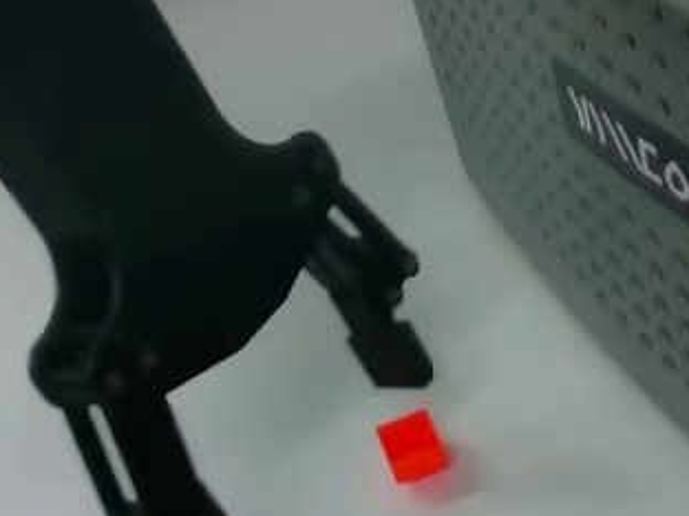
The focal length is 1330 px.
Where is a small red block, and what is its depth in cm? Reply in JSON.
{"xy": [414, 450], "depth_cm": 36.9}
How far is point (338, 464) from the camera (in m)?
0.393
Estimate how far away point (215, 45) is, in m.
0.577
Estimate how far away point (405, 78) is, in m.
0.516
